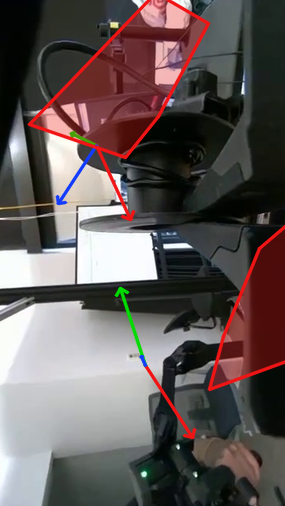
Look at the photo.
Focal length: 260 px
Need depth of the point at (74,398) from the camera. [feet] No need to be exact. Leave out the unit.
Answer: 9
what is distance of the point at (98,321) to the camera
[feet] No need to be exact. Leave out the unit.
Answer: 10
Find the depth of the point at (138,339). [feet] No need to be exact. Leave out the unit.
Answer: 10
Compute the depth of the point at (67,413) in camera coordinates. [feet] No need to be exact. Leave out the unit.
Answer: 9
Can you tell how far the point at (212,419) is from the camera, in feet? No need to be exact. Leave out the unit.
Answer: 8
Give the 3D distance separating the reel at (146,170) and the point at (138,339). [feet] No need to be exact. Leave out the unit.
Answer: 10
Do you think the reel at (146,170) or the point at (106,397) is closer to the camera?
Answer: reel at (146,170)
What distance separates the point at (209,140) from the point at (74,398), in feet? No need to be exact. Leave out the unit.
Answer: 10
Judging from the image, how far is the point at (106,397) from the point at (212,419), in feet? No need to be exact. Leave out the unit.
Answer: 4
